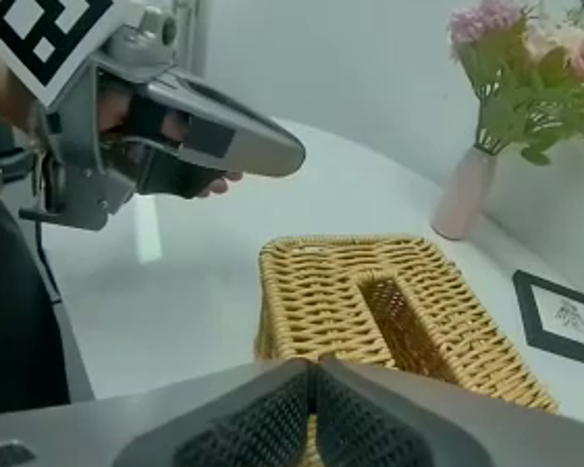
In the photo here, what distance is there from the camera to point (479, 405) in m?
0.07

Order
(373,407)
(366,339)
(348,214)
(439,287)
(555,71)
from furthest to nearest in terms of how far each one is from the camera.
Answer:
(348,214), (555,71), (439,287), (366,339), (373,407)

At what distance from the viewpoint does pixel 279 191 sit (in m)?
0.45

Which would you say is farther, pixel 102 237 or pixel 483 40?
pixel 102 237

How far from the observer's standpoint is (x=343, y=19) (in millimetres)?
747

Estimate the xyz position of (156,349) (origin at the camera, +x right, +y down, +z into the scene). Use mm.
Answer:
(-108, 94, 239)

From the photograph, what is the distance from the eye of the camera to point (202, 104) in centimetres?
15.4

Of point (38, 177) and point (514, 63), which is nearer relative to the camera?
point (38, 177)

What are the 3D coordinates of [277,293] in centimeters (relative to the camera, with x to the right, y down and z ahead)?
(-0.8, 3.3, 17.2)

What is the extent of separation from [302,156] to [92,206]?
0.14 meters

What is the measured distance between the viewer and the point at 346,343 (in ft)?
0.51

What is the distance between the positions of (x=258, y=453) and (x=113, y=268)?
0.27 metres

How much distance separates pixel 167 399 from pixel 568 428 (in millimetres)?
94

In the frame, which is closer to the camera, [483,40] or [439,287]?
[439,287]

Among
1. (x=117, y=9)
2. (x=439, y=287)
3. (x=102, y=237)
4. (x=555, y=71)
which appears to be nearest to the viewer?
(x=117, y=9)

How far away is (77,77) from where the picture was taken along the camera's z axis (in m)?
0.12

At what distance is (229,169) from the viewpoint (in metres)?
0.18

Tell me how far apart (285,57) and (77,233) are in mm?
1039

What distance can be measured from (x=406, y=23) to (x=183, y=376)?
732mm

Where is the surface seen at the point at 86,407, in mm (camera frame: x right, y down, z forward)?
(-49, 42, 64)

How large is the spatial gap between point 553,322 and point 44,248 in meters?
0.57

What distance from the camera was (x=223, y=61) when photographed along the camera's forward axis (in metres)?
1.85

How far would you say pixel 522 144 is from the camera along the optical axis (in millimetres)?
309
